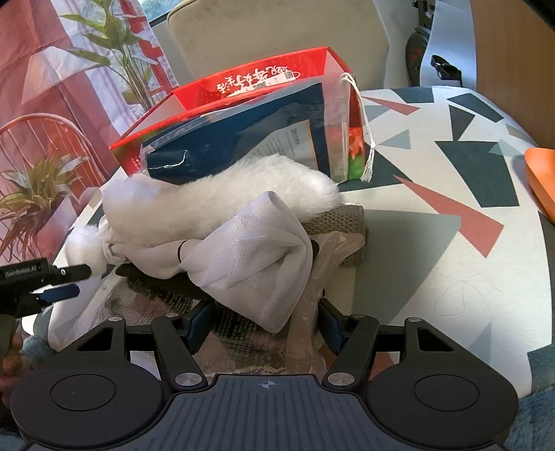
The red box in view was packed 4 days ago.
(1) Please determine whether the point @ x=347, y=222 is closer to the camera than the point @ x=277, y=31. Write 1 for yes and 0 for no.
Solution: 1
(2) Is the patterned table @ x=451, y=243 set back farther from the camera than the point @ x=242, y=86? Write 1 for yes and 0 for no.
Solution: 0
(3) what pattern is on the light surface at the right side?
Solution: It has scattered triangles in grey, dark green and muted red on white.
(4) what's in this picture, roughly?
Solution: A black gripper reaches toward a heap of crumpled white cloth and dark plastic wrapping, with an open red box behind it on a surface with a triangle print.
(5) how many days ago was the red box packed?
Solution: The red box was packed 4 days ago.
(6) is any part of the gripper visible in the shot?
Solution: Yes, at the bottom edge.
